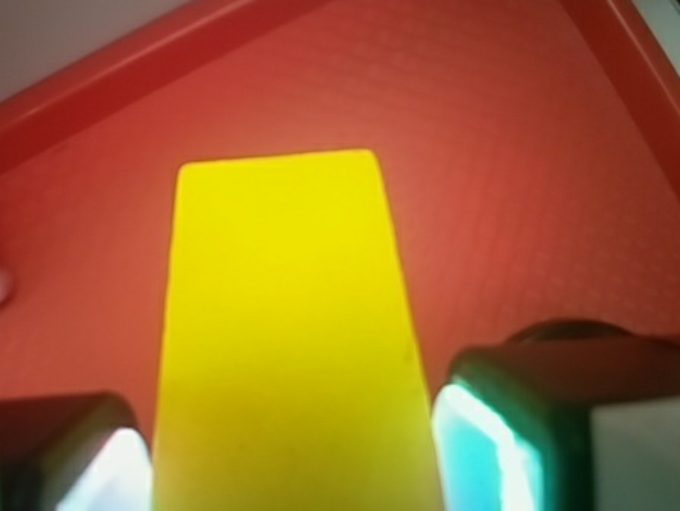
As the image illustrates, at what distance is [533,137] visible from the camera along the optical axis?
22.8 cm

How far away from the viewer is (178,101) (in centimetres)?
21.8

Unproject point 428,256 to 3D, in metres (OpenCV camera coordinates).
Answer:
(0.038, 0.000, 0.219)

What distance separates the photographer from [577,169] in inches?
8.97

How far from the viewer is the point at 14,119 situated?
0.197 meters

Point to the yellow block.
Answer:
(288, 377)

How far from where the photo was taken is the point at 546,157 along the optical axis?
0.746ft

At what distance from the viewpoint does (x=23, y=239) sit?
0.683 ft

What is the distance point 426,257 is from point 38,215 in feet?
0.564

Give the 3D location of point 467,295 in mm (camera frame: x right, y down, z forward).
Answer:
(54, 17, 219)

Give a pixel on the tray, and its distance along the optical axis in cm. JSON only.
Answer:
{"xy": [514, 151], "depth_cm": 22.6}

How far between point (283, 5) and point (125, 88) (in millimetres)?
79

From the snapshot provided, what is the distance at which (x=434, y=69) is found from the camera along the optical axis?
22.7 centimetres

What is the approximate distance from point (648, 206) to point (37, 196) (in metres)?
0.273

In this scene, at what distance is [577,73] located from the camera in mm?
231

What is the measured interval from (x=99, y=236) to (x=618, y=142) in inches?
9.26
